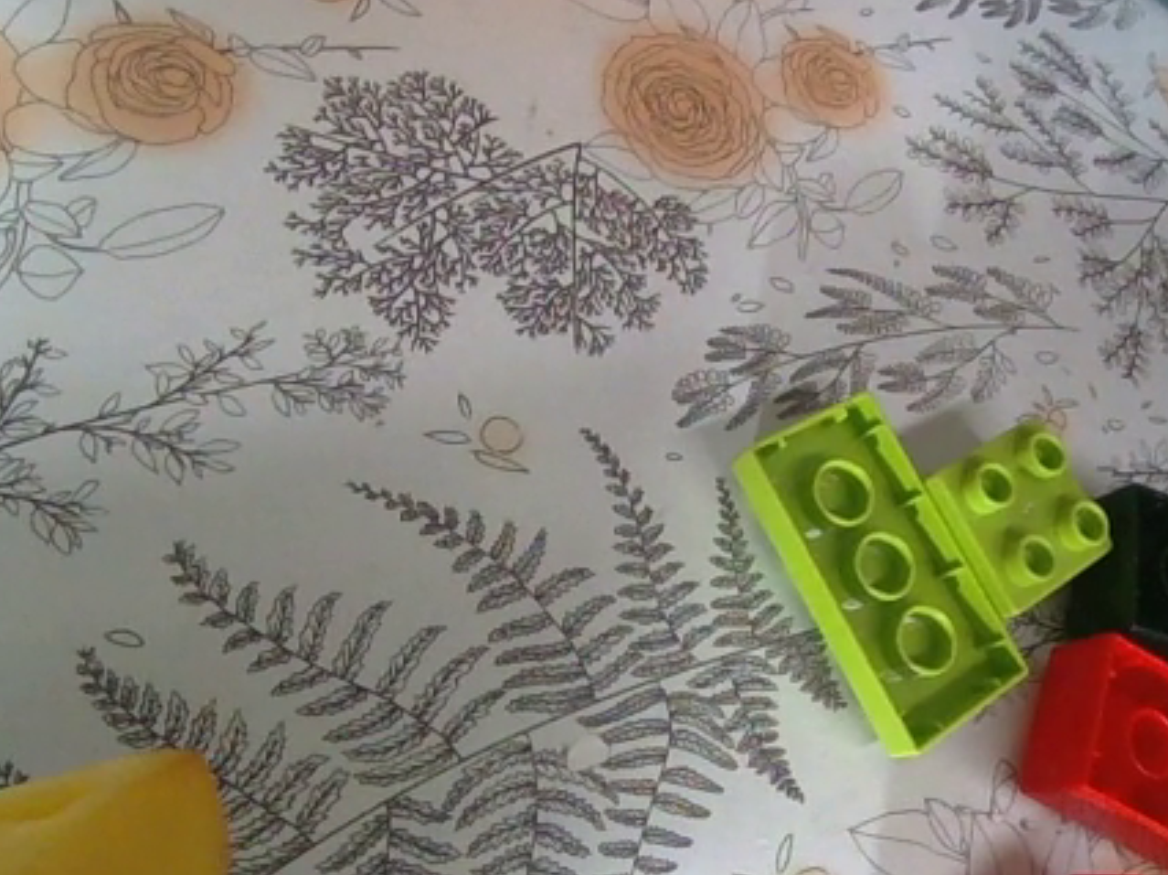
If the robot grabbed at the view's centre and missed the lime green lego @ [914, 629], on which side of the lime green lego @ [914, 629] did that attempt land, left or right?
Options: right | left
-> left
Is a rightward sweep from the image centre the one that risks meeting the lime green lego @ [914, 629]?
Options: yes | no
-> yes
